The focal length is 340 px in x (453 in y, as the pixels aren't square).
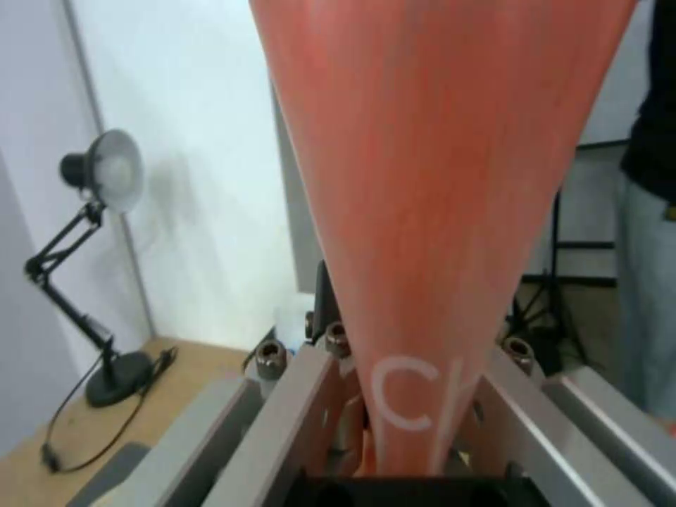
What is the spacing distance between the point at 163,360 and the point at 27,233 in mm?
623

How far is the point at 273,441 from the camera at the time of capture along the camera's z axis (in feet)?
0.220

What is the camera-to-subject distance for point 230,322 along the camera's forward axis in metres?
0.891

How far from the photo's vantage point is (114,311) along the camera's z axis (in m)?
1.013

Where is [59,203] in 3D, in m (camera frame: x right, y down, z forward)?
(-0.834, -0.120, 1.014)

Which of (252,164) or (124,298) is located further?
(124,298)

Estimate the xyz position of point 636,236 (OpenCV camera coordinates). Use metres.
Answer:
(0.818, -0.043, 0.928)

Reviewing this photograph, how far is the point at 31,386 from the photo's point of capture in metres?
1.091

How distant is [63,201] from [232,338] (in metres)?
0.618

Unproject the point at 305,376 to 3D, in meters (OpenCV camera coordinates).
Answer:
(-0.008, 0.022, 0.083)

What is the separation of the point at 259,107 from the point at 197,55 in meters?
0.167

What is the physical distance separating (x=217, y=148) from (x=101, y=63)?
366mm

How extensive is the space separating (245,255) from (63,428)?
0.480 meters

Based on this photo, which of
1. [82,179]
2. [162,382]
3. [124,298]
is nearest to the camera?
[82,179]

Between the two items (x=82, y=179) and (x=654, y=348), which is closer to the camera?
(x=82, y=179)

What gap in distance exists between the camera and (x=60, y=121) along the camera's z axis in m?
0.920

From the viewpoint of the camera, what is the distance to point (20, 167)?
1014 millimetres

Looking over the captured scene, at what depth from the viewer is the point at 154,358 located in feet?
3.047

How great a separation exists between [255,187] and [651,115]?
0.985 metres

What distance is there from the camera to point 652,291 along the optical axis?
911mm

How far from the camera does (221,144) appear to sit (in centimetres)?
77.1

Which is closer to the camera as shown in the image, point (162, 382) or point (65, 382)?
point (162, 382)

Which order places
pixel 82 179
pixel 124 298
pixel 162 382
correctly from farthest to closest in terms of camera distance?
pixel 124 298 > pixel 162 382 > pixel 82 179
